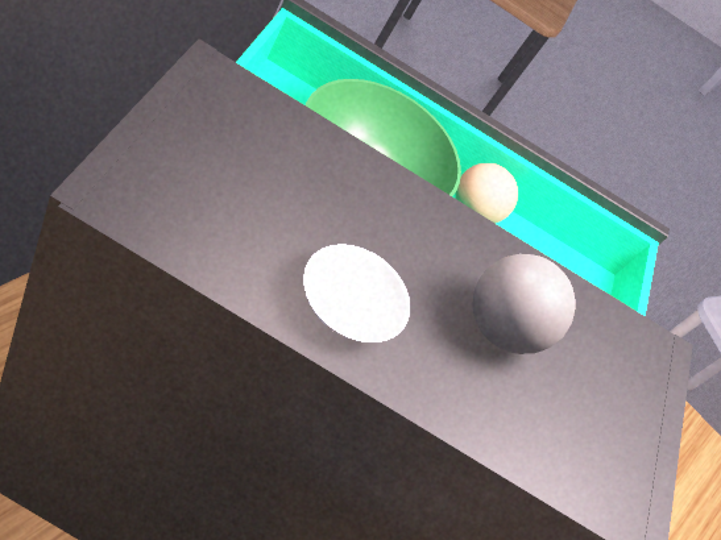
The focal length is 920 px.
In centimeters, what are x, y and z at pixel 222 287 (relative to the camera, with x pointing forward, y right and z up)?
(59.7, -9.0, -1.2)

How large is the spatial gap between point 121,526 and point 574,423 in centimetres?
44.3

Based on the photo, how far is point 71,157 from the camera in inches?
59.72

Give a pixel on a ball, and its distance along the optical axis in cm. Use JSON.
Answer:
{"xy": [523, 303], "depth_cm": 62.0}

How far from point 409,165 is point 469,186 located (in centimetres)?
6.1

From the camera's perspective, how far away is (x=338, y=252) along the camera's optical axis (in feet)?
2.08

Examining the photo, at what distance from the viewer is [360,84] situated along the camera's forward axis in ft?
2.74

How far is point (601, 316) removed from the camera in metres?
0.74

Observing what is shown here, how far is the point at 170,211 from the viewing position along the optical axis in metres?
0.61

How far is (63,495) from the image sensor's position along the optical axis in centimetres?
85.8

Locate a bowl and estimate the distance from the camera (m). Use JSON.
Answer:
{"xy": [356, 294], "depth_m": 0.637}

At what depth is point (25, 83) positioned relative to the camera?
127.0 cm

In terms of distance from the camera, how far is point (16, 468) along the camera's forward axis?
2.805 ft

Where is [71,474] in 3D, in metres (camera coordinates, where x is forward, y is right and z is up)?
(0.823, -0.261, -0.185)

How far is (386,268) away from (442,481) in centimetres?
15.0

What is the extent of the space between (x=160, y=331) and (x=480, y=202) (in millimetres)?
332
